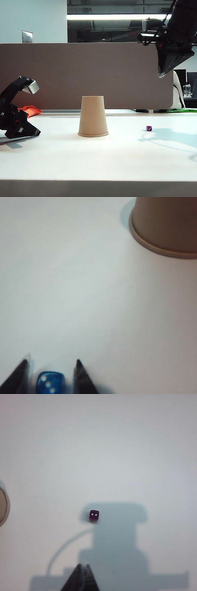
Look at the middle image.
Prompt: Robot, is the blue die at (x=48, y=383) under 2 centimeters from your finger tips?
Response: Yes

